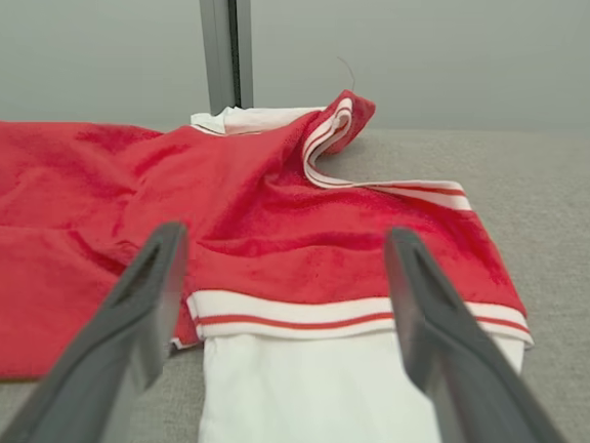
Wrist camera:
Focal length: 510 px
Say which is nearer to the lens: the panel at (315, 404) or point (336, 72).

The panel at (315, 404), I think.

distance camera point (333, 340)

Its depth is about 222 millimeters.

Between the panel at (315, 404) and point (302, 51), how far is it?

About 552 millimeters.

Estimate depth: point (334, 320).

Roughly 227 millimeters from the viewpoint.

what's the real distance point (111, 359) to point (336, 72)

About 648 millimeters, straight-line.

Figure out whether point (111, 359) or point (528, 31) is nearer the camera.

Should be point (111, 359).

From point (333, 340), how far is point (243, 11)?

It comes to 537 millimeters.

